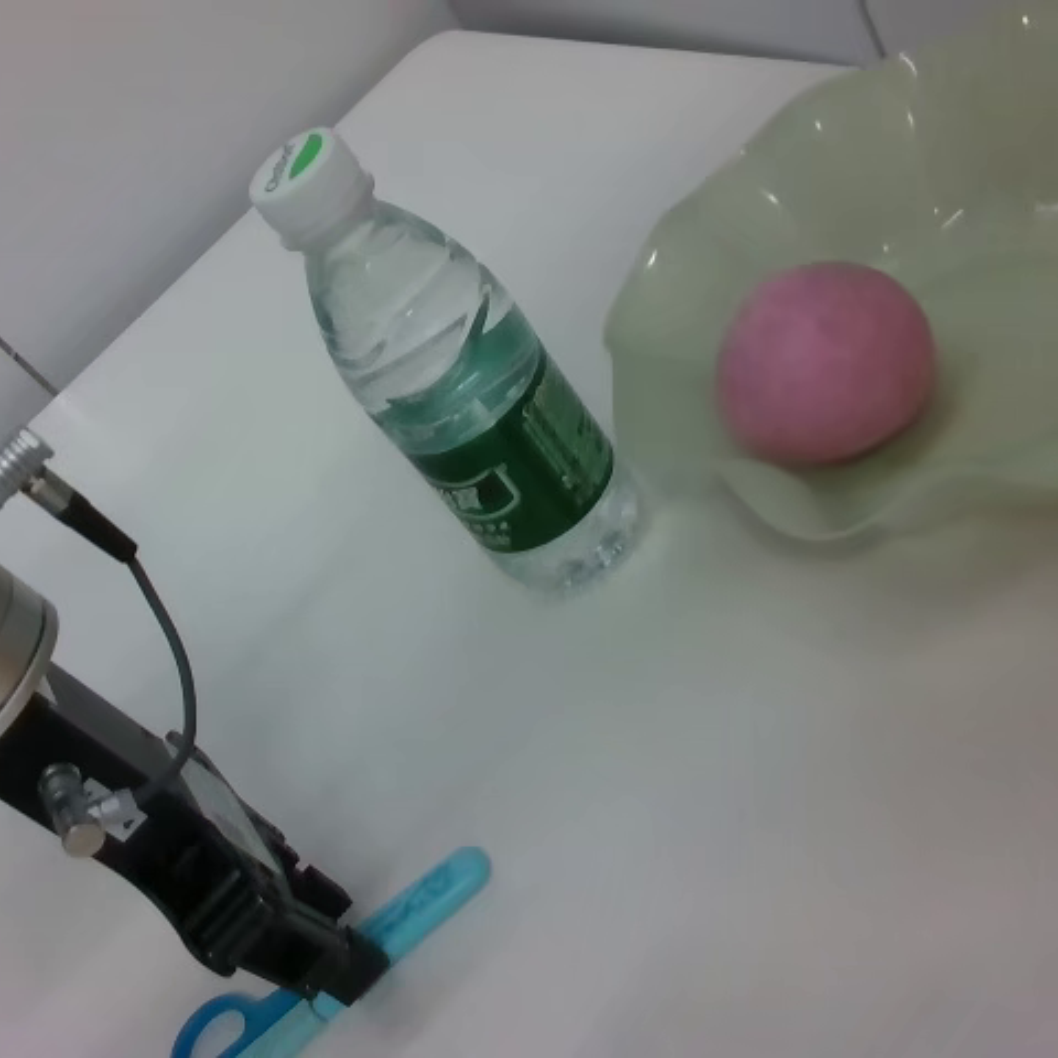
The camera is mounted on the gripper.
Is the breadth of the bottle at pixel (430, 342) smaller than 30 millimetres?
(A) Yes
(B) No
=> (B) No
Please estimate the real-world length of the bottle at pixel (430, 342), taking its longest visible dimension.
(A) 81 millimetres
(B) 177 millimetres
(C) 389 millimetres
(D) 852 millimetres
=> (B) 177 millimetres
what is distance of the blue-and-teal plastic-handled scissors at pixel (283, 1023) to the camera
(A) 415 millimetres
(B) 270 millimetres
=> (A) 415 millimetres
What's the depth of the bottle at pixel (430, 342) in this frame?
(A) 843 millimetres
(B) 399 millimetres
=> (B) 399 millimetres
